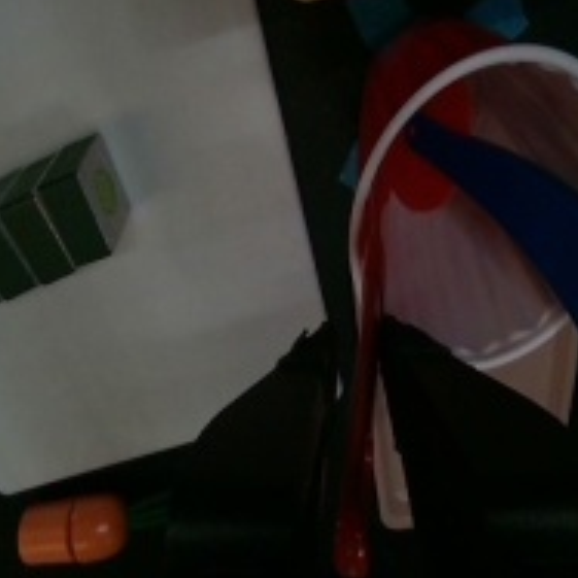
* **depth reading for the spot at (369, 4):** 23.4 cm
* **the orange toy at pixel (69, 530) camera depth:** 37.2 cm
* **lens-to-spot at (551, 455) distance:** 7.3 cm
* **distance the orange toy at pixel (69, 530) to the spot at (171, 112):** 25.7 cm
